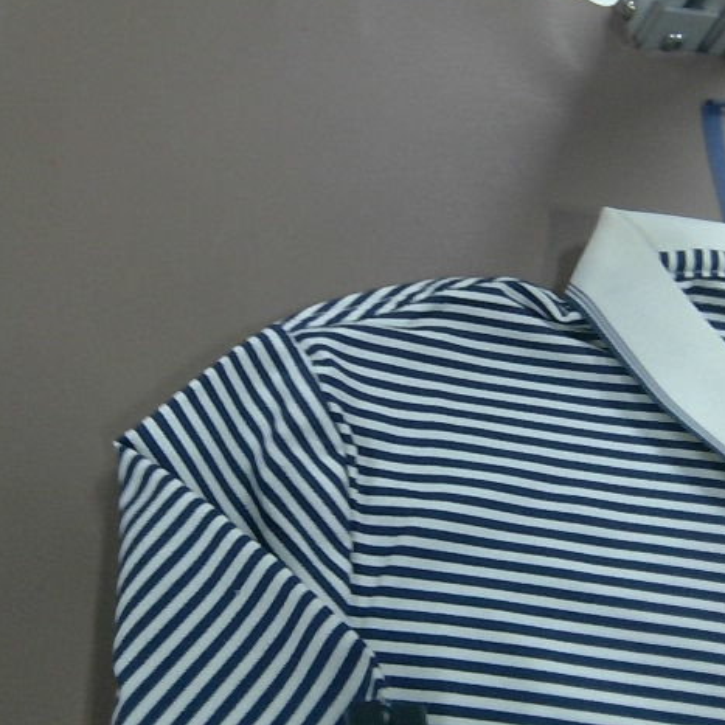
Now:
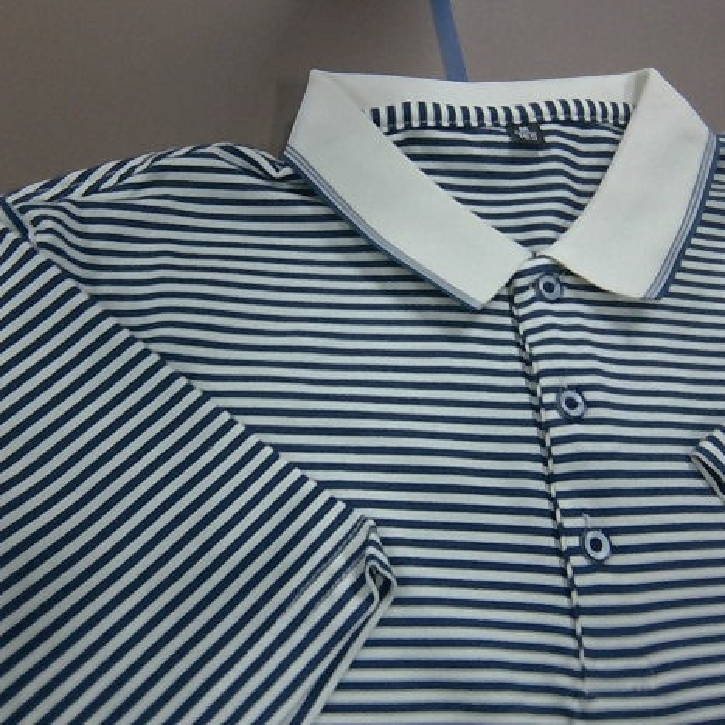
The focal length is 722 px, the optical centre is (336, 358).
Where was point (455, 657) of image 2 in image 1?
out of view
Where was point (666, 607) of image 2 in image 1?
out of view
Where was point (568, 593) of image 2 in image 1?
out of view
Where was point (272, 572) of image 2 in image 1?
out of view
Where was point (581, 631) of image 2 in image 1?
out of view
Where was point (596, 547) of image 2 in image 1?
out of view
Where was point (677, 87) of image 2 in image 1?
out of view
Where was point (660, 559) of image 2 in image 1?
out of view
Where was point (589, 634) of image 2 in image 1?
out of view
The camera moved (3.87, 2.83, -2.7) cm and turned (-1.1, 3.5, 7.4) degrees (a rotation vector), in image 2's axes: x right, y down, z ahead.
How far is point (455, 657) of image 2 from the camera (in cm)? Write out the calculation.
Same point in image 1: out of view, so can't triangulate
Estimated depth ≈ 22.8 cm
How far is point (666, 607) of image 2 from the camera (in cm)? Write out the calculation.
Same point in image 1: out of view, so can't triangulate
Estimated depth ≈ 24.3 cm
